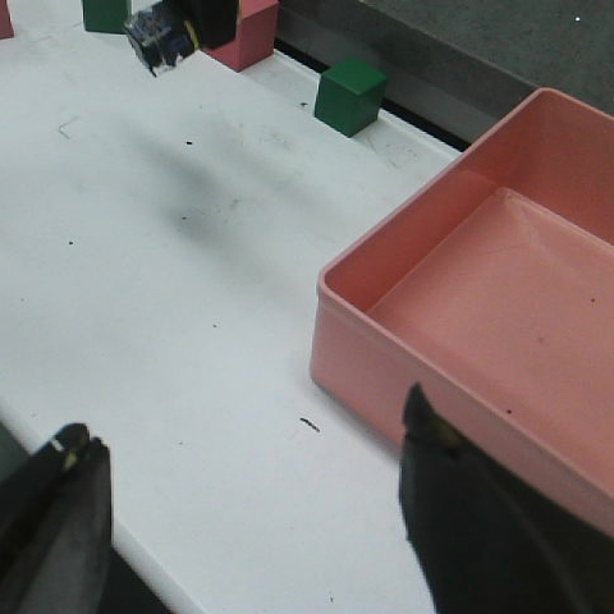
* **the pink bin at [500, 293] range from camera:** 0.51 m
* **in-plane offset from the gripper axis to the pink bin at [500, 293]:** Right 0.20 m; down 0.11 m
